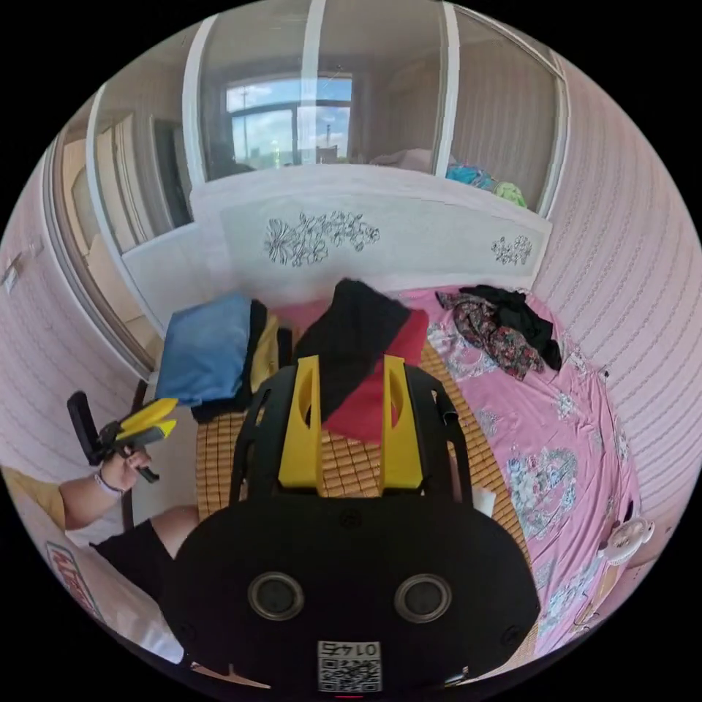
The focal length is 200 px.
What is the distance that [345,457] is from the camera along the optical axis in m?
0.469

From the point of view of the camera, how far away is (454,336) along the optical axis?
746mm

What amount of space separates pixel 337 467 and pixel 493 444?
45.9 centimetres

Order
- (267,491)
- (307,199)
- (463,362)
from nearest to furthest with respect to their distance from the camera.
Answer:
(267,491)
(307,199)
(463,362)

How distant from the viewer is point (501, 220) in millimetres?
692

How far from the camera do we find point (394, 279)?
2.726 ft

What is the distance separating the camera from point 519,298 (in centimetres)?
87.4

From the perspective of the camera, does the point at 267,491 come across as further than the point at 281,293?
No

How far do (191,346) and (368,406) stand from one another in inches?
16.34

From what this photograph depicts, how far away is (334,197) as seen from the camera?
0.555 metres

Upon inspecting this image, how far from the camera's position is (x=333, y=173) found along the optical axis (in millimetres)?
498

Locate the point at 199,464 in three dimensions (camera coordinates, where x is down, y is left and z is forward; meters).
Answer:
(0.296, 0.419, 0.423)

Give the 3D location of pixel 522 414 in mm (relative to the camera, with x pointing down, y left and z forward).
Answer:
(199, -591, 545)

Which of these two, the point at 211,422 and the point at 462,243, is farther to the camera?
the point at 462,243

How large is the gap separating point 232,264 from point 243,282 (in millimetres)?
81

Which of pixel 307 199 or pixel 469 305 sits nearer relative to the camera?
pixel 307 199

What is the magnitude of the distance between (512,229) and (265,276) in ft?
3.951

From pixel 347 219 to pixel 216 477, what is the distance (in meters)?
0.880

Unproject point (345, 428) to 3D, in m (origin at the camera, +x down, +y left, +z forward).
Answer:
(0.164, 0.014, 0.447)

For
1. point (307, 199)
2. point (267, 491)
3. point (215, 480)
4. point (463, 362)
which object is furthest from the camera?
point (463, 362)

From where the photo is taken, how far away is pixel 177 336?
0.395 m

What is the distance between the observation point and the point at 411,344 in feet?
1.409

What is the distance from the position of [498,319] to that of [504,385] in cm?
29.7
